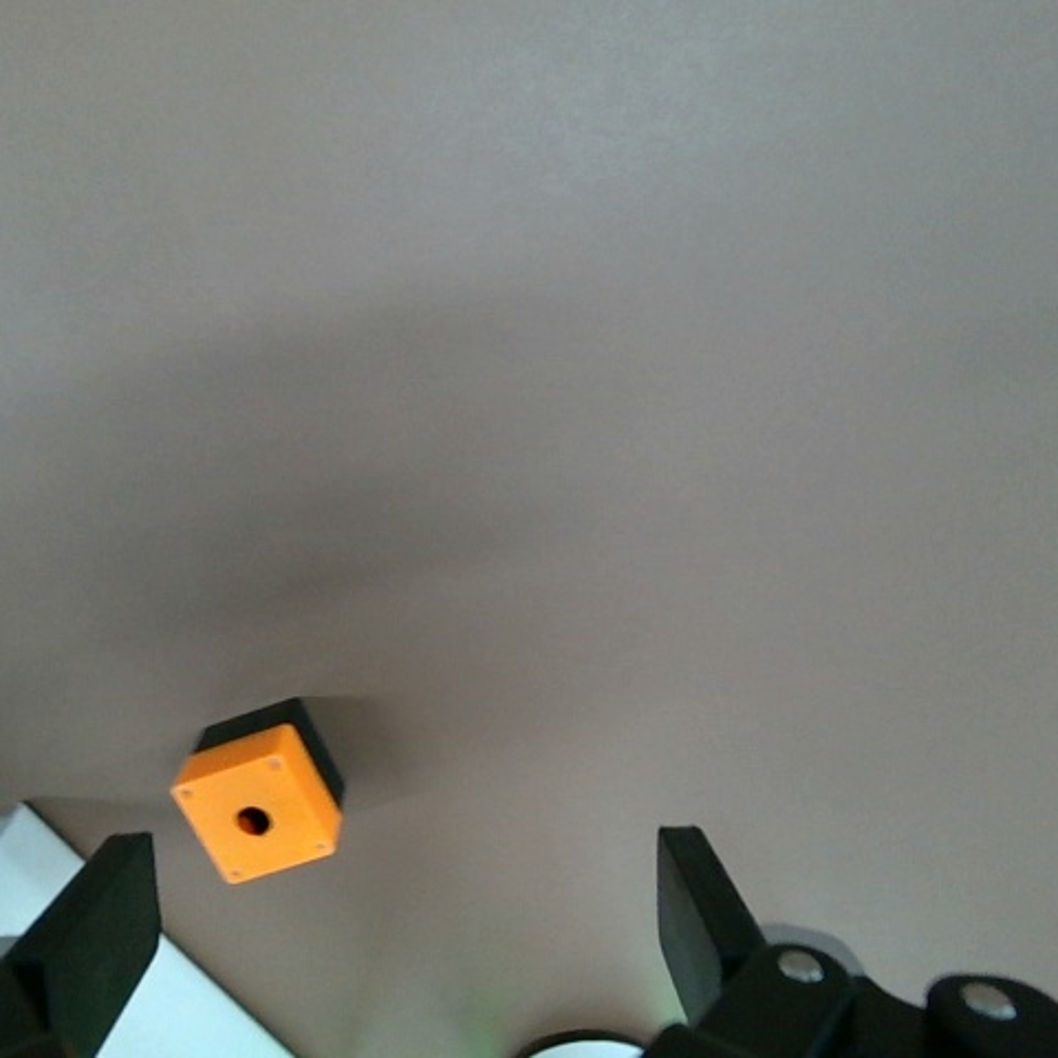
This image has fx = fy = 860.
Teleop here, how wide is the orange box so I can set the jaws? Answer in a sentence.
The breadth of the orange box is about 0.093 m.
Give me the range from the camera to the orange box. Answer in a sentence.
Along the camera's viewing axis, the orange box is 0.498 m out.
